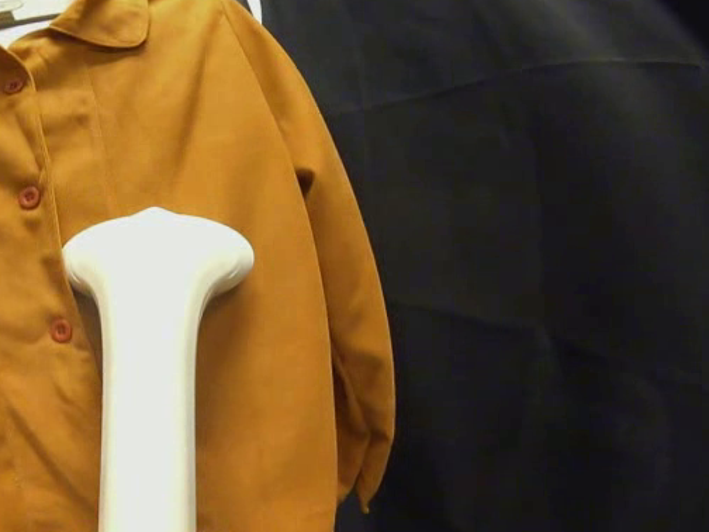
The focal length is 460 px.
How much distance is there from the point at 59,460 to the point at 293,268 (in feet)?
0.71

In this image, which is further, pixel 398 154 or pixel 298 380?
pixel 398 154

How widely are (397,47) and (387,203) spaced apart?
33.4cm

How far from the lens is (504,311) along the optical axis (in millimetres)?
654

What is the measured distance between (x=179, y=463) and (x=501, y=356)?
612mm

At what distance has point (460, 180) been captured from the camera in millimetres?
706

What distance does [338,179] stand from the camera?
357 millimetres

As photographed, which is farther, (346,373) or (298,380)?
(346,373)

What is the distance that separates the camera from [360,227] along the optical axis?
37.6cm

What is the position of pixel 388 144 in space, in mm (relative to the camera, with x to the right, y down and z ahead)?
(78, -247, 814)

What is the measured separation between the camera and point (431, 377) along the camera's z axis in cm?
75.8

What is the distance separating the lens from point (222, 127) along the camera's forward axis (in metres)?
0.31

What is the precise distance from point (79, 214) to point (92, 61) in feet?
0.46

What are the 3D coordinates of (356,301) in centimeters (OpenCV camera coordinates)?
(0.2, 3.2, 36.5)

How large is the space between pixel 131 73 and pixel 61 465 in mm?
318

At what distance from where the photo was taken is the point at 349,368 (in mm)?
377

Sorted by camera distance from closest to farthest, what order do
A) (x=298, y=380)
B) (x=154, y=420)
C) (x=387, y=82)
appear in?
(x=154, y=420) → (x=298, y=380) → (x=387, y=82)

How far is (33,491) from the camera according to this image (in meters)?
0.21

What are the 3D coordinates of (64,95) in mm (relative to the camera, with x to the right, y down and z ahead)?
(-179, -147, 254)

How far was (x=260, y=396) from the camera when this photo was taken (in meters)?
0.29

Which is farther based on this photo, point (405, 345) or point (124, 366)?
point (405, 345)

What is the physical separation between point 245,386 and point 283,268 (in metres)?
0.10

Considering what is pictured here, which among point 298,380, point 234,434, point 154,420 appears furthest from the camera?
point 298,380
